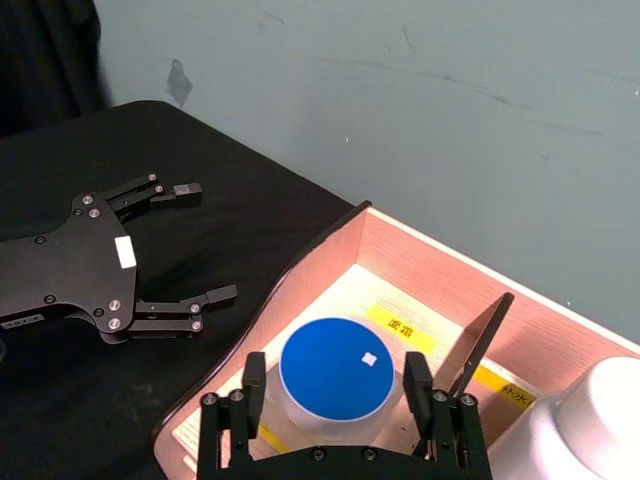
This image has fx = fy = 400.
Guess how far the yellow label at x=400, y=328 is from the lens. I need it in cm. 26.7
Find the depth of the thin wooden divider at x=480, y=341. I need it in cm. 20.6
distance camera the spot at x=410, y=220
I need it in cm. 47.0
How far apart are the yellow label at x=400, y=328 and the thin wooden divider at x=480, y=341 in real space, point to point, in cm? 6.8
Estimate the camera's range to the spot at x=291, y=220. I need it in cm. 47.7
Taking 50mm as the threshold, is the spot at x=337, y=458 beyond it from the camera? yep
